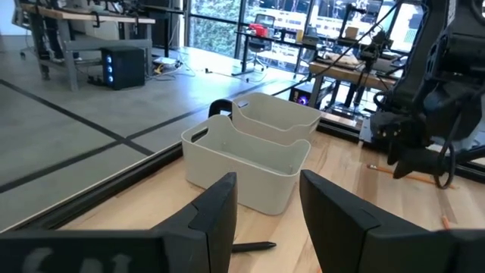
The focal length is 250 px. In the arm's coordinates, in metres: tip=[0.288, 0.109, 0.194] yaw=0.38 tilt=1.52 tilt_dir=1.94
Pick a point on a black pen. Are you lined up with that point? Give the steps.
Black pen: pixel (261, 246)
Going straight down, the gripper lands: below the picture
Gap right in the picture: about 0.041 m
Gap up in the picture: about 0.141 m
Picture right, in the arm's axes = (cos(yaw), sin(yaw)) = (cos(0.38), sin(0.38)) = (0.929, 0.371)
Picture up, in the arm's axes = (-sin(yaw), cos(yaw)) = (-0.371, 0.929)
Move = gap right * picture right + gap up * picture up = 0.041 * (0.929, 0.371) + 0.141 * (-0.371, 0.929) = (-0.014, 0.146) m
New position = tip + move = (0.288, 0.109) + (-0.014, 0.146) = (0.274, 0.255) m
Length of the move = sqrt((-0.014)^2 + 0.146^2) = 0.147 m
Lined up (within 0.02 m)? 0.147 >= 0.02, so no
